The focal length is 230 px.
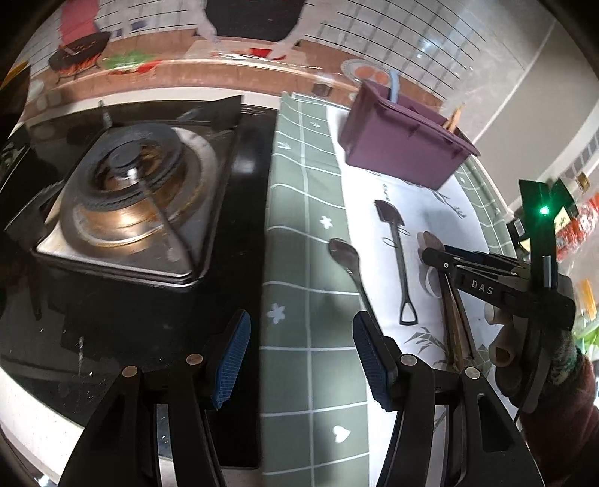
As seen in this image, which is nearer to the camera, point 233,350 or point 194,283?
point 233,350

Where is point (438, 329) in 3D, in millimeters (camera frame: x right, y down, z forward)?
(143, 79, 200)

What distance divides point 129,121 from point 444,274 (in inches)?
17.95

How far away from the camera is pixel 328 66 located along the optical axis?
30.1 cm

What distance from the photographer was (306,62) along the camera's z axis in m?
0.295

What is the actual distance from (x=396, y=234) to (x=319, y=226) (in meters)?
0.098

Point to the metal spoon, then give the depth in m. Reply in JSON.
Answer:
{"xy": [347, 258], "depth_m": 0.209}

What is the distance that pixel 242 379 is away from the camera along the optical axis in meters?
0.134

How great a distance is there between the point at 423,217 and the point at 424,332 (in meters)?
0.160

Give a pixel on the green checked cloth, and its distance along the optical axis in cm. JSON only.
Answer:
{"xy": [295, 261], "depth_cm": 18.6}

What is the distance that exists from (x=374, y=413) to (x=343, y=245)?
0.154 m

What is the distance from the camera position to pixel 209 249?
0.169 m

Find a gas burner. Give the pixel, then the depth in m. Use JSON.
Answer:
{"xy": [131, 194], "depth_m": 0.140}

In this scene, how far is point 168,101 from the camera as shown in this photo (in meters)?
0.259

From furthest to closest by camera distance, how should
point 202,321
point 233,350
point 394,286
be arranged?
point 394,286, point 202,321, point 233,350

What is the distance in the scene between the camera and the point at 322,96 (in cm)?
34.7

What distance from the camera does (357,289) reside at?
0.646 ft

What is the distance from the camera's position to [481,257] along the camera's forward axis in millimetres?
201

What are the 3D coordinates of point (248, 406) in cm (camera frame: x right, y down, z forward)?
(-3.4, 10.1, 12.5)

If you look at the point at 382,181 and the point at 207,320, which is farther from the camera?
the point at 382,181
